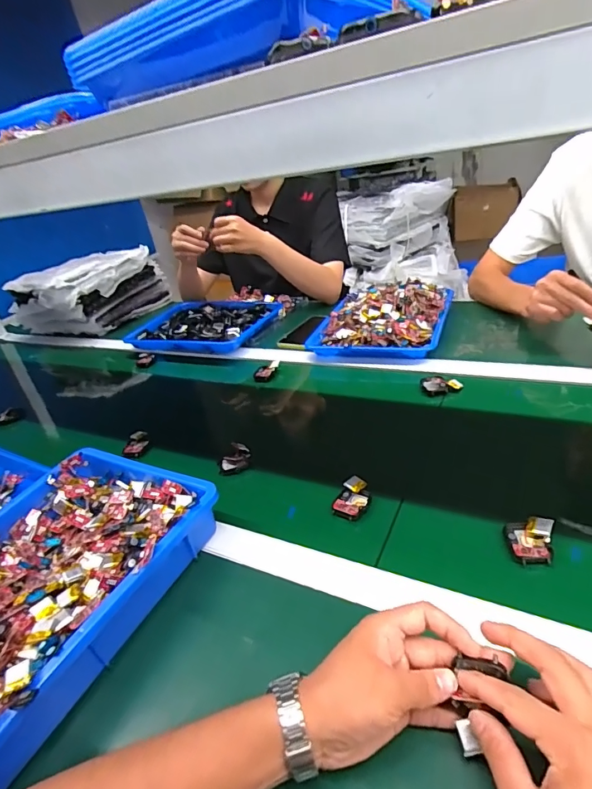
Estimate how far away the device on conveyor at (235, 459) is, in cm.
64.1
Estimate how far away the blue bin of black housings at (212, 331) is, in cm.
108.8
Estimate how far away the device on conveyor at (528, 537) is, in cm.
43.9
